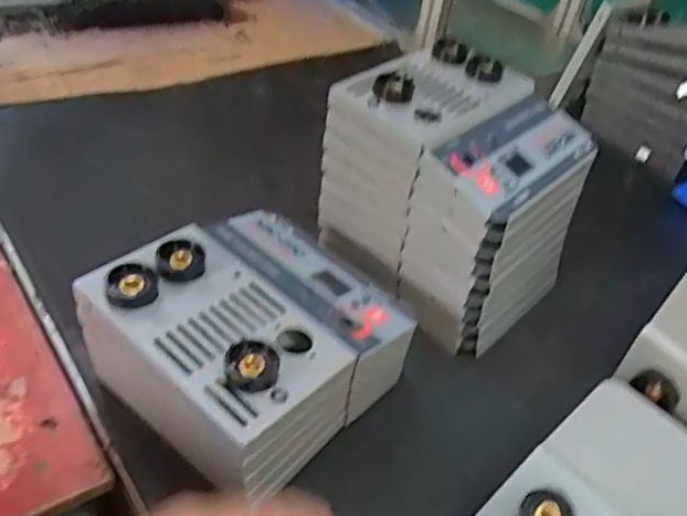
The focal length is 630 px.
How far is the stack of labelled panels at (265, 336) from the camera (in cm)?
43.1
